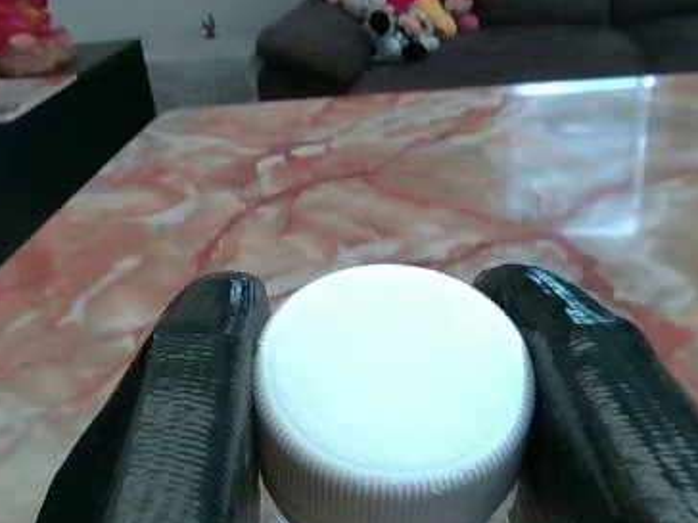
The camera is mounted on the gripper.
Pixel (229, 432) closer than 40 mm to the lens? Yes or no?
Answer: No.
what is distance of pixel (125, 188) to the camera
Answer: About 585 mm from the camera.
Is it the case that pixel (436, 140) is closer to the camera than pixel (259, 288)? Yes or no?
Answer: No.
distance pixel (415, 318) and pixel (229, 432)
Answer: Approximately 27 mm.
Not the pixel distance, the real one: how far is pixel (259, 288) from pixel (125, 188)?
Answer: Just about 522 mm.
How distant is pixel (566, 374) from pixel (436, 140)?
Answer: Roughly 541 mm.
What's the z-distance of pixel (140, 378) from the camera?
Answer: I'd say 72 mm.
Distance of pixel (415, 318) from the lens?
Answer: Depth: 85 mm.
